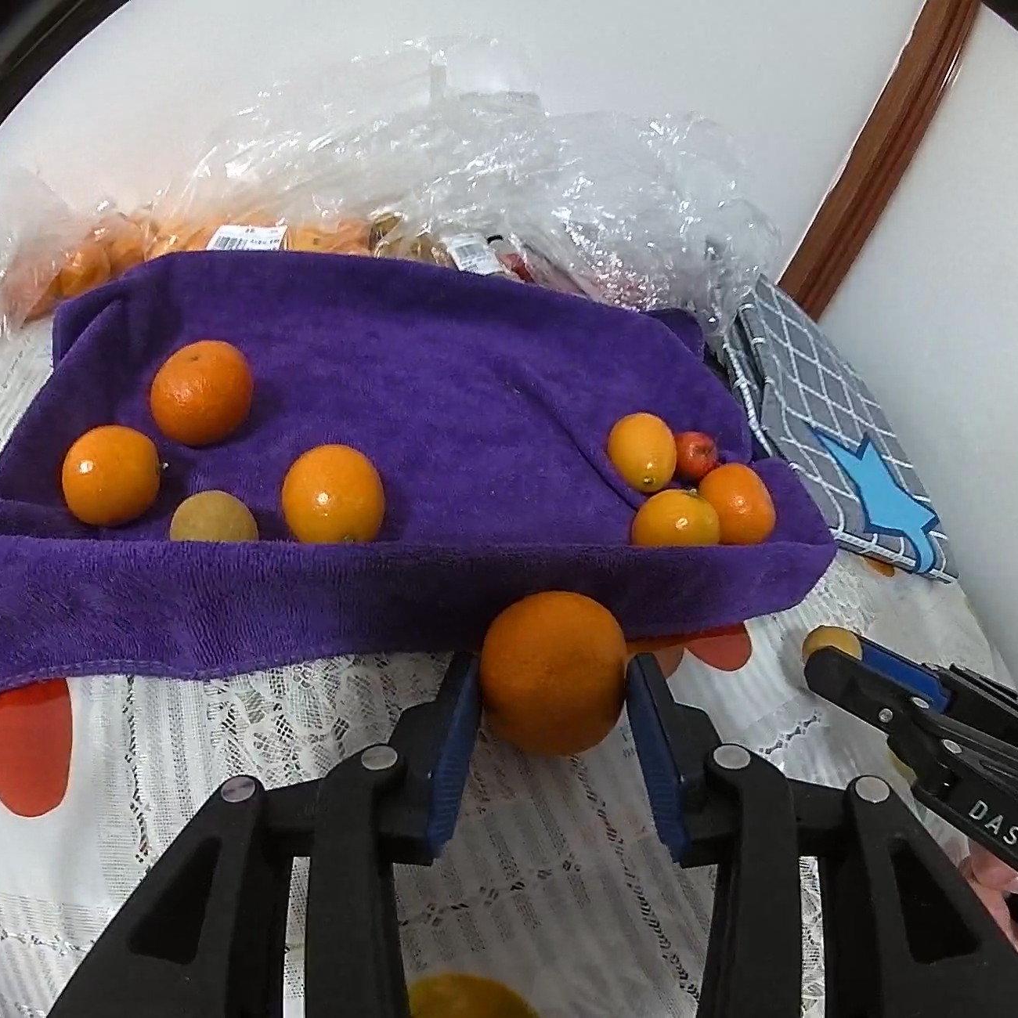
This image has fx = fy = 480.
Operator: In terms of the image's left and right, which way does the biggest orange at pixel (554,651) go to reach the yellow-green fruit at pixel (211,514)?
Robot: left
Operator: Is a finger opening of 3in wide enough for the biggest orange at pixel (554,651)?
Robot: yes
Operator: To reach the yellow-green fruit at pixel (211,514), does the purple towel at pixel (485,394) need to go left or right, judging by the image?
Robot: left
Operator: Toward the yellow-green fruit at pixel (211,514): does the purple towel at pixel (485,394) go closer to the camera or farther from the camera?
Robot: closer
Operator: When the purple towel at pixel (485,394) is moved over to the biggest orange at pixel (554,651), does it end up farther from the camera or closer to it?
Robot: closer
